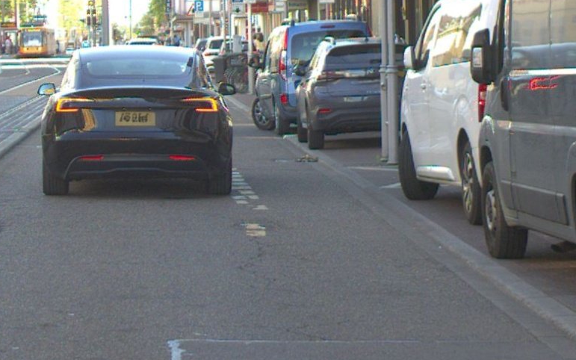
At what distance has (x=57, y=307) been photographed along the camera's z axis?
14404 mm

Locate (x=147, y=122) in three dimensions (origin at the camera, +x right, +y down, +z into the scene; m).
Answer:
(-1.28, -0.52, 23.33)

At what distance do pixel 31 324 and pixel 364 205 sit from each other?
9475 mm

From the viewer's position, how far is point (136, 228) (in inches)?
787

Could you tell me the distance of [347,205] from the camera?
22.8 metres

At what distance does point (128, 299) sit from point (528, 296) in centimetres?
241

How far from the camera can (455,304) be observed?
14.7 meters

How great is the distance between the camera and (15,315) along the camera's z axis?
547 inches

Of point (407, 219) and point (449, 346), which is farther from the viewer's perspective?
point (407, 219)

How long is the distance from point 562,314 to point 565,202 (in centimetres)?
117

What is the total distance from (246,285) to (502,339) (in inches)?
113

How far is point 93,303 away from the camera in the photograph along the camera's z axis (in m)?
14.5

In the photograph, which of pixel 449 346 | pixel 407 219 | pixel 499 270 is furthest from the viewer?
pixel 407 219

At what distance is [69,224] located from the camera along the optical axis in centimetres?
2062

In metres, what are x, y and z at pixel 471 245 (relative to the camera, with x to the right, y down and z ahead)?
(1.32, 0.46, 18.53)

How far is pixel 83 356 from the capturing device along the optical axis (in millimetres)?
12215

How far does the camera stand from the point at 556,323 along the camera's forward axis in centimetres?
1391

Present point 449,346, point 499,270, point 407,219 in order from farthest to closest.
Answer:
1. point 407,219
2. point 499,270
3. point 449,346

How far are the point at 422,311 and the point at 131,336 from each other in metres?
2.09

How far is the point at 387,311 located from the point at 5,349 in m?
2.59

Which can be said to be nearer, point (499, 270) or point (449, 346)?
point (449, 346)

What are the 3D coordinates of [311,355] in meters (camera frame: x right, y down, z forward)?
(0.11, 0.83, 12.26)
